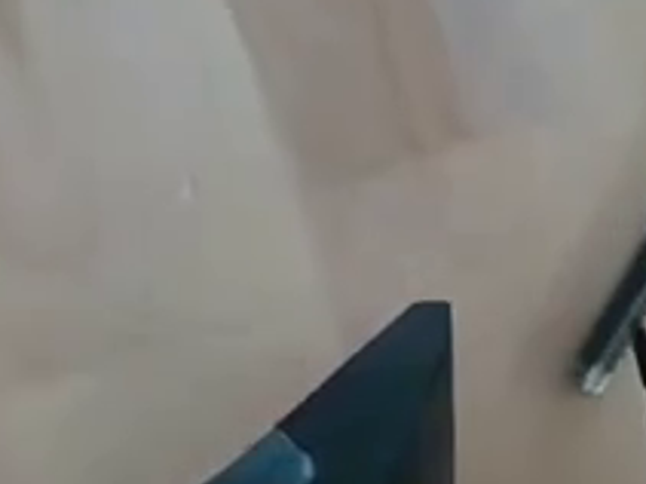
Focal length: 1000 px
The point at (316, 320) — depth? Approximately 13.6 centimeters.
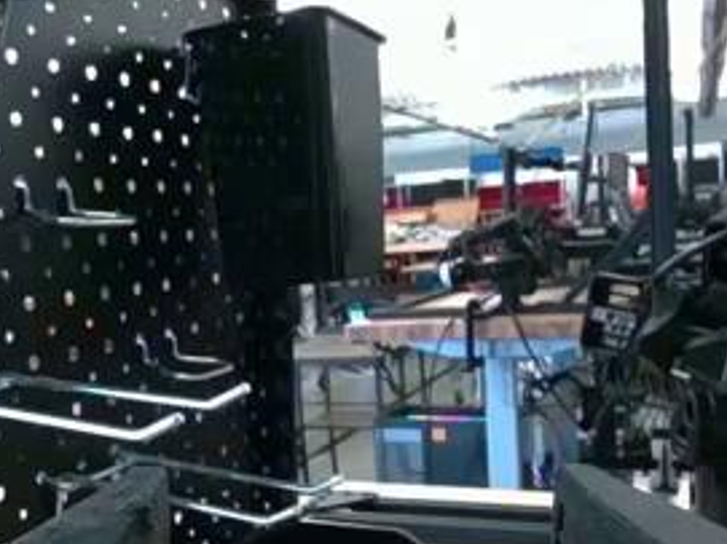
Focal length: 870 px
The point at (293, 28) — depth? Approximately 43.7 centimeters.
